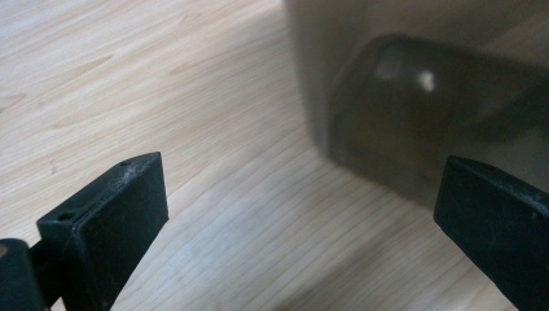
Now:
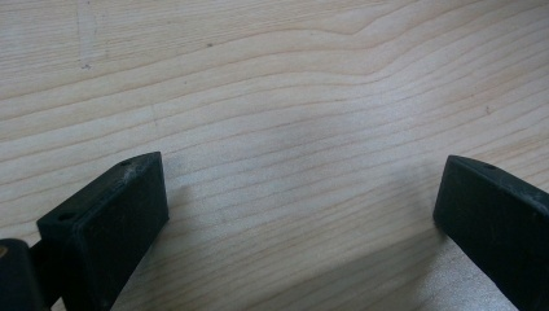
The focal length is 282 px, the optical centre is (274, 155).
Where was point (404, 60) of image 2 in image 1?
[160, 260]
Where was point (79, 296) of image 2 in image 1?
on the gripper
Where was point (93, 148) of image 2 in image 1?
out of view
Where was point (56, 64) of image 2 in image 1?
out of view
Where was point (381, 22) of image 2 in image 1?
hidden
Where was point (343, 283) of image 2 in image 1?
out of view
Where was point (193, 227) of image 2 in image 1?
out of view
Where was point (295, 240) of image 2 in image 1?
out of view
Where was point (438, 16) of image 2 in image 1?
[197, 199]
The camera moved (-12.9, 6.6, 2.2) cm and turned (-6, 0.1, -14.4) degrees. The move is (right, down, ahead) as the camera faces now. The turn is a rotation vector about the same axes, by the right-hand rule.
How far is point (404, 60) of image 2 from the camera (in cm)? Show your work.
In image 1: (160, 260)
Lens distortion: small
Corrected for the turn = (160, 260) rotated by (6, -0.1, 14.4) degrees = (144, 197)
Disparity in x = 144 - 404 = -260 px
Pixels from centre = 144 - 274 = -130 px
Depth = (focal length * move right - pixels from centre * move ahead) / disparity = (282 * (-12.9) - (-130) * 2.2) / (-260) = (-3637.8 - (-286)) / (-260) = -3351.8 / (-260) = 12.9 cm
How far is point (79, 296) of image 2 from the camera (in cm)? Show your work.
In image 1: it moves with the camera, so can't triangulate
Depth by eye ~ 5.8 cm
